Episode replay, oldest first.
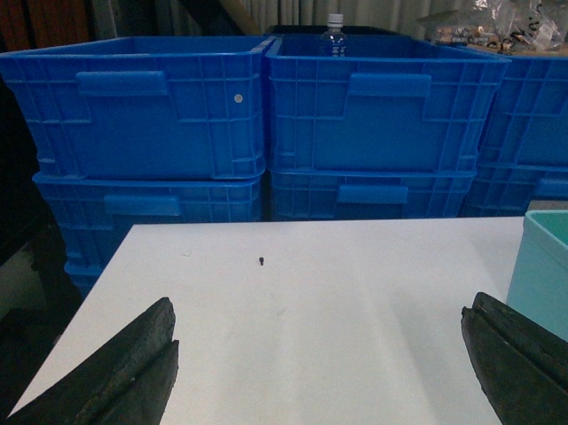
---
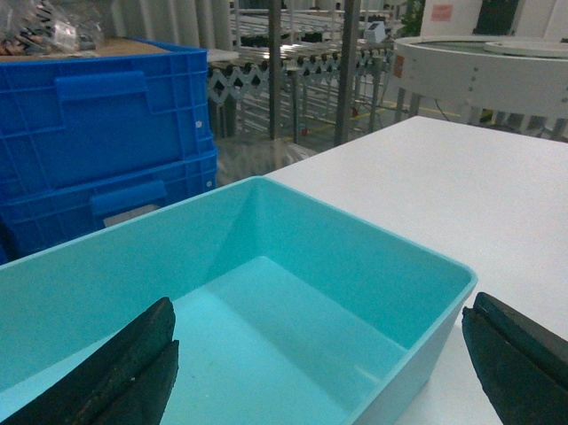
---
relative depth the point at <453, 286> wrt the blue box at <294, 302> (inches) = -4.2
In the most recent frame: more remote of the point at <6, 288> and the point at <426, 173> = point at <426, 173>
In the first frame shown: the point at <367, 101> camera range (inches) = 18.5
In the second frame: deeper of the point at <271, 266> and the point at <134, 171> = point at <134, 171>
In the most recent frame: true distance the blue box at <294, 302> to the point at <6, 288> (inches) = 9.1
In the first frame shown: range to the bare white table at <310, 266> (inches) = 16.7
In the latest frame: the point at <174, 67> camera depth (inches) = 19.8
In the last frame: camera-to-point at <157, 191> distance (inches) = 21.4
